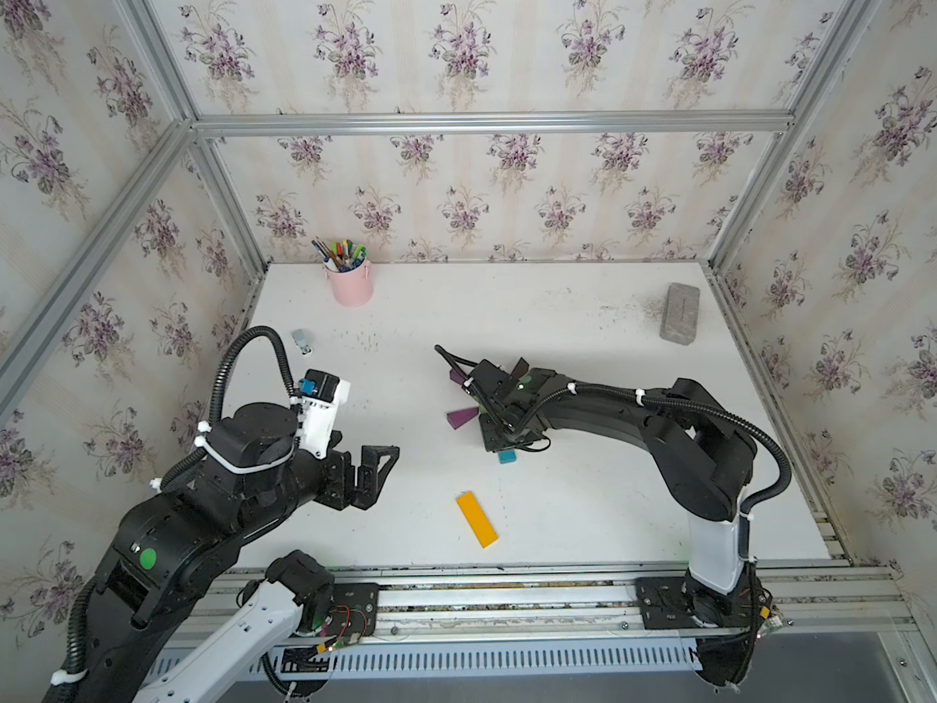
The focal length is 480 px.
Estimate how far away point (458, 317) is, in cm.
111.7
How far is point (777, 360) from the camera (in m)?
1.063
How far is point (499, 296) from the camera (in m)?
1.159
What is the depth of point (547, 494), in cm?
86.2
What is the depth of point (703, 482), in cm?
48.5
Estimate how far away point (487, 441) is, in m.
0.818
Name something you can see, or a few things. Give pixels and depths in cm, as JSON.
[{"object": "yellow rectangular block", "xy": [483, 531], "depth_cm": 82.0}, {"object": "aluminium base rail", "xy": [557, 625], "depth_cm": 73.4}, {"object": "grey board eraser", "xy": [681, 306], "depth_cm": 110.4}, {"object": "pink pen holder cup", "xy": [351, 294], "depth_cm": 112.9}]
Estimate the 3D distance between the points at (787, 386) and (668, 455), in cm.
71.7
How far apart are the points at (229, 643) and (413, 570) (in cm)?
31.1
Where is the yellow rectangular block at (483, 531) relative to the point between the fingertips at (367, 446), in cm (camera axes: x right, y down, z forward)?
15.3, 19.9, 19.1
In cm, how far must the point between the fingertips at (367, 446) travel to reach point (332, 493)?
10.4
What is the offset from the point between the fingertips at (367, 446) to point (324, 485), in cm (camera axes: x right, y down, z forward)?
-2.4, 1.4, -10.1
